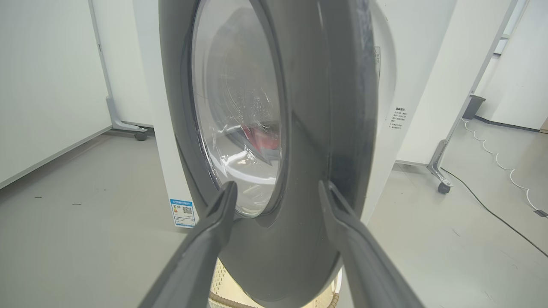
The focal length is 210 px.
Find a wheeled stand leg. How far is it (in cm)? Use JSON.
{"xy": [444, 187], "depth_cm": 95.3}
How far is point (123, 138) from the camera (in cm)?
106.3
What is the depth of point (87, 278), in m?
0.47
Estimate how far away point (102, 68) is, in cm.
89.0
